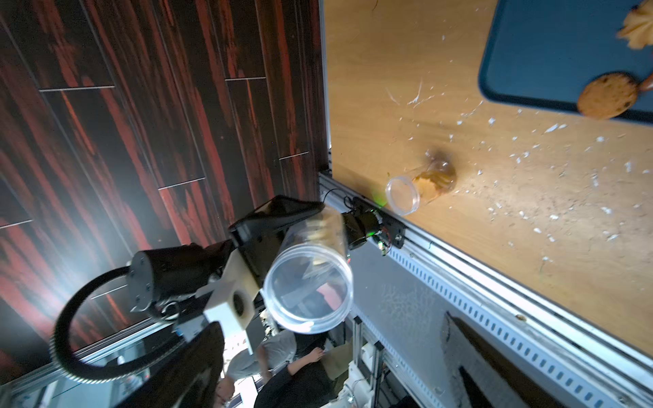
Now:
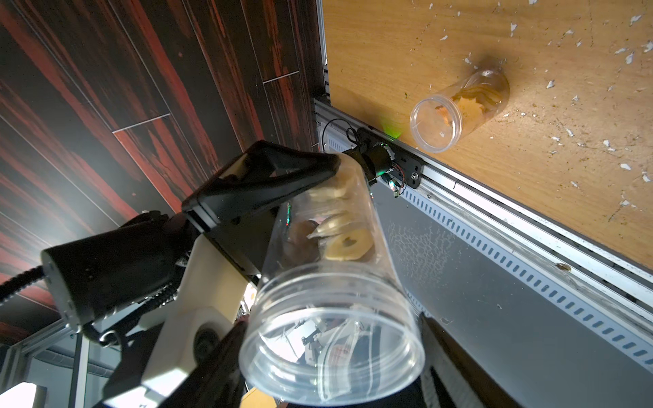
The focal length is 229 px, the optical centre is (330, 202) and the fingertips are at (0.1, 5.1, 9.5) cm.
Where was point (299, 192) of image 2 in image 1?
[299, 221]
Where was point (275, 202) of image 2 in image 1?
[286, 226]
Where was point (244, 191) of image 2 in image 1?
[268, 219]
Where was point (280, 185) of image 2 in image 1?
[289, 216]
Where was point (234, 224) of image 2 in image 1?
[258, 242]
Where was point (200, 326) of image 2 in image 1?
[235, 291]
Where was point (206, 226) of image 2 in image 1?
[241, 241]
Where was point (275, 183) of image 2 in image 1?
[287, 215]
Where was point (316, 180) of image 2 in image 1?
[309, 214]
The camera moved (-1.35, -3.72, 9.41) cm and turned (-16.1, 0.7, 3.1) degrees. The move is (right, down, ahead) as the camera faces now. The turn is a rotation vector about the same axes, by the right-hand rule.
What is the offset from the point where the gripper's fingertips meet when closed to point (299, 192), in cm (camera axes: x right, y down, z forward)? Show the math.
Same point in image 1: (299, 221)
Lens distortion: small, but non-square pixels can throw off triangulation
Depth ~ 13.5 cm
Right of the camera = (x - centre x) * depth / focal length = (299 - 330) * 13.5 / 229 = -1.8 cm
Down from the camera = (y - centre y) * depth / focal length = (192 - 202) * 13.5 / 229 = -0.6 cm
Offset = (right, down, depth) - fingertips = (-1.8, -0.6, 13.5) - (0.1, 5.1, 9.5) = (-1.9, -5.7, 4.0) cm
Between the fingers? no
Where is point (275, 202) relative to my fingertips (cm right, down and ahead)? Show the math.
Same point in image 1: (286, 226)
Lens distortion: small
Corrected for the turn = (286, 226) rotated by (16.1, -0.7, -3.1) degrees = (282, 164)
Shift in y = 164 - 202 = -38 px
Pixels from centre = 164 - 202 = -38 px
Depth = (focal length * move down - pixels from centre * move ahead) / shift = (229 * (-3.72) - (-38) * 9.41) / (-38) = (-851.88 - (-357.58)) / (-38) = -494.3 / (-38) = 13.0 cm
Right of the camera = (x - centre x) * depth / focal length = (275 - 330) * 13.0 / 229 = -3.1 cm
Down from the camera = (y - centre y) * depth / focal length = (202 - 202) * 13.0 / 229 = 0.0 cm
Offset = (right, down, depth) - fingertips = (-3.1, 0.0, 13.0) - (0.1, 5.1, 9.5) = (-3.2, -5.1, 3.5) cm
Between the fingers? no
